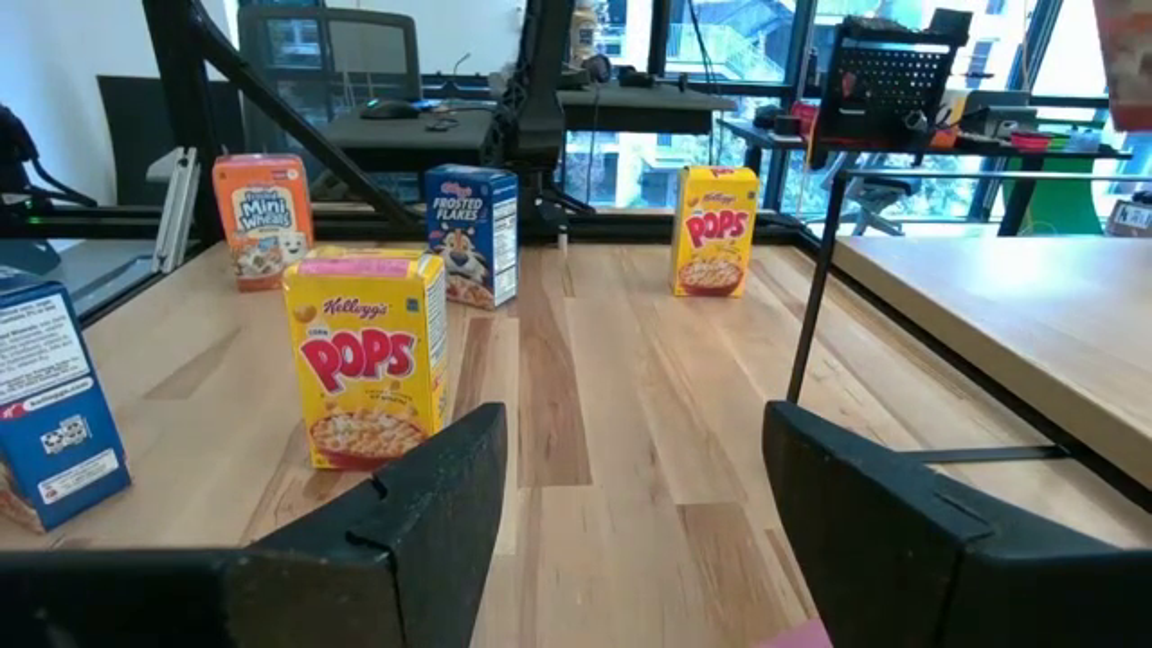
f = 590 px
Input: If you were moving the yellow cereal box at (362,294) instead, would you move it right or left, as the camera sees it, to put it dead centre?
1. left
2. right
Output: 2. right
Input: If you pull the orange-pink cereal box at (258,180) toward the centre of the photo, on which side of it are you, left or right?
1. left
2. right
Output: 2. right
